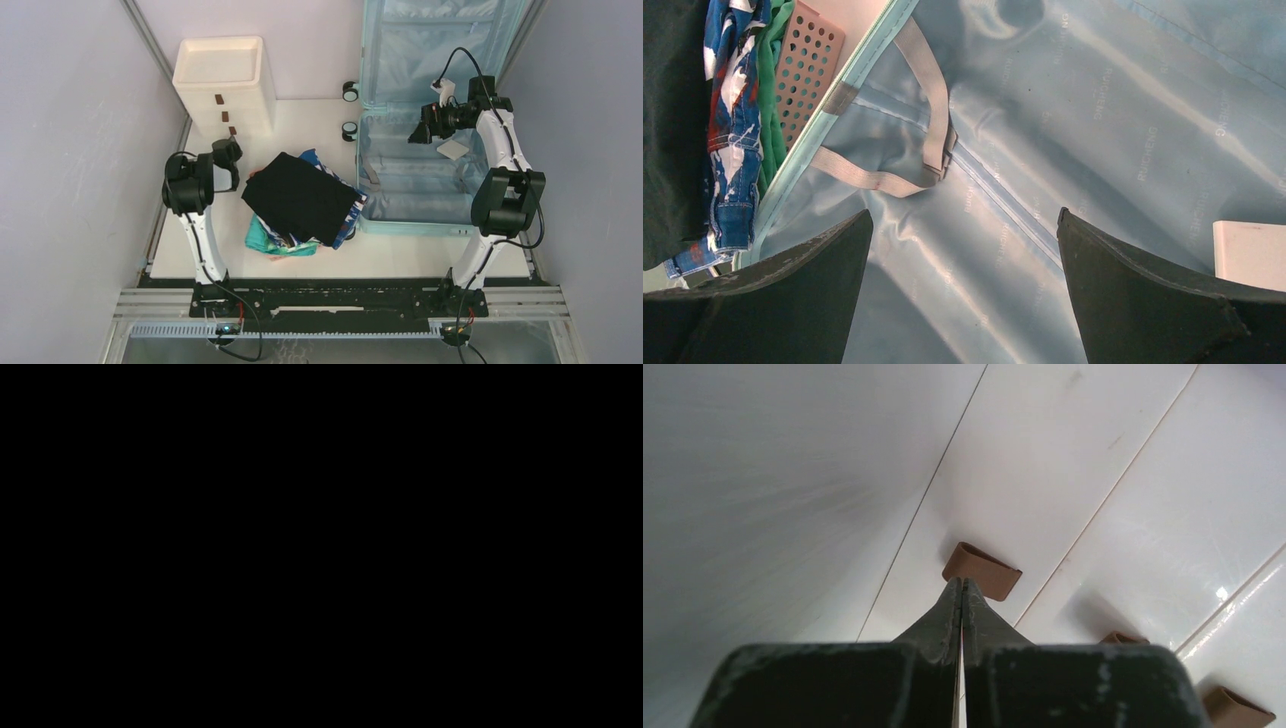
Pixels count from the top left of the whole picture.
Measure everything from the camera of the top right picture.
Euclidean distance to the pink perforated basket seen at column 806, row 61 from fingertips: 13in.
